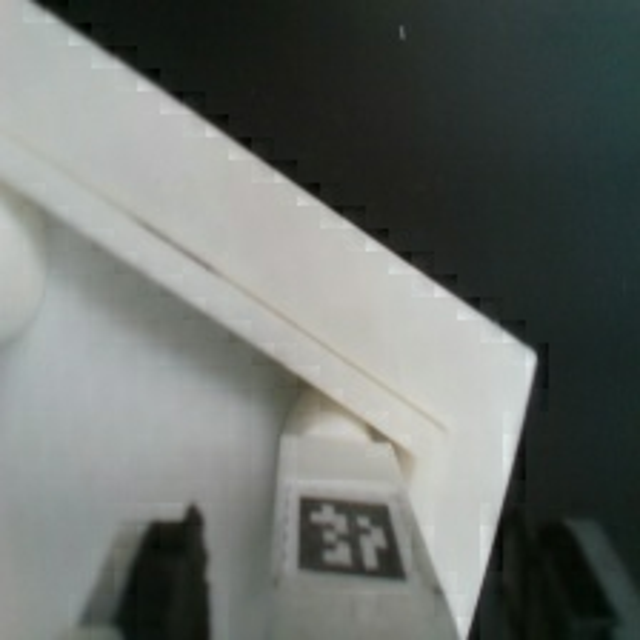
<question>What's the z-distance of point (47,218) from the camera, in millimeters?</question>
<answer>around 144 mm</answer>
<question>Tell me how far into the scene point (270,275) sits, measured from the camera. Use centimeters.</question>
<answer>around 12.2 cm</answer>
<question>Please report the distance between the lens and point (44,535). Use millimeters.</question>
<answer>around 153 mm</answer>
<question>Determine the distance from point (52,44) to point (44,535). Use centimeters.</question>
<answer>around 9.3 cm</answer>
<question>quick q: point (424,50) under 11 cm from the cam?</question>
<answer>no</answer>
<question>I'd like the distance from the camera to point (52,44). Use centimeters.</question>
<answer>around 11.7 cm</answer>
